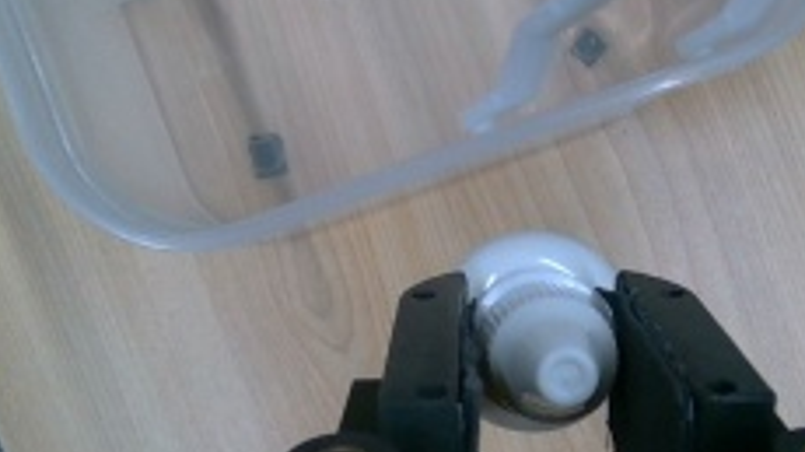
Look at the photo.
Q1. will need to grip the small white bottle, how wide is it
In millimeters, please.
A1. about 17 mm

